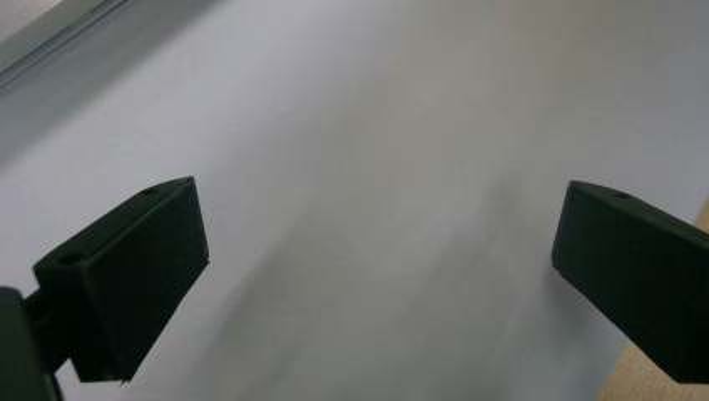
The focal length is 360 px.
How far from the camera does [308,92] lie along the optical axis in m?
0.15

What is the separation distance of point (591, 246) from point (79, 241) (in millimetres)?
102

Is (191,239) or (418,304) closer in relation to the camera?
(191,239)

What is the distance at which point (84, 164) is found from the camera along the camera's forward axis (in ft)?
0.47

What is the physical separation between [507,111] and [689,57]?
2.94 inches

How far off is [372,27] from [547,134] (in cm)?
8.6

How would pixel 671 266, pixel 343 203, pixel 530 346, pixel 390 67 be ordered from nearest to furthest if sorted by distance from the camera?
pixel 671 266 → pixel 530 346 → pixel 343 203 → pixel 390 67

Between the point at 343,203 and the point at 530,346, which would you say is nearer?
the point at 530,346

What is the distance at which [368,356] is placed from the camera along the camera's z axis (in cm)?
10.5

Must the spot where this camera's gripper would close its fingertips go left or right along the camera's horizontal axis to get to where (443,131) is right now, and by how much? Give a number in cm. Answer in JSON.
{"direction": "right", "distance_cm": 2.3}

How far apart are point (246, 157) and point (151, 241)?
71mm

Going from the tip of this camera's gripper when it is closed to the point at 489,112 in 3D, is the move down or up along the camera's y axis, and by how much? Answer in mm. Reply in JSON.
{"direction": "up", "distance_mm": 35}

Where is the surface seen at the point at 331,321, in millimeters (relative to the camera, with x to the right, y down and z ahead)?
(-7, 37, 110)

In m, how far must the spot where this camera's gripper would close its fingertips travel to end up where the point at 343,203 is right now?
0.02

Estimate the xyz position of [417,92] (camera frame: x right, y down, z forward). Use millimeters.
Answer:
(25, -43, 143)

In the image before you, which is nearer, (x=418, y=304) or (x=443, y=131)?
(x=418, y=304)

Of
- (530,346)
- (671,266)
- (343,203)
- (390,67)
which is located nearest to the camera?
(671,266)

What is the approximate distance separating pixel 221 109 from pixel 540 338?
13.9 cm

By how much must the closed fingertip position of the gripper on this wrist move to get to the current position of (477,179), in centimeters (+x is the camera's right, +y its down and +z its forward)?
(3.3, -0.9, 1.4)

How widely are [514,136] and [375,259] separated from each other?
2.68 inches

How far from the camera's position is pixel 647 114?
13.0 cm

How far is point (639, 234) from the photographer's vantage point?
0.07 metres

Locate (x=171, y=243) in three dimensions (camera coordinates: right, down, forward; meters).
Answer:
(-0.038, 0.009, 0.076)

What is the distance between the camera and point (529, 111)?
13.5cm

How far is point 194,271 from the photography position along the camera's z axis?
0.08 metres

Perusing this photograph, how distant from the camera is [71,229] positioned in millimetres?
131

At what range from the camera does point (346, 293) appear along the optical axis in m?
0.11
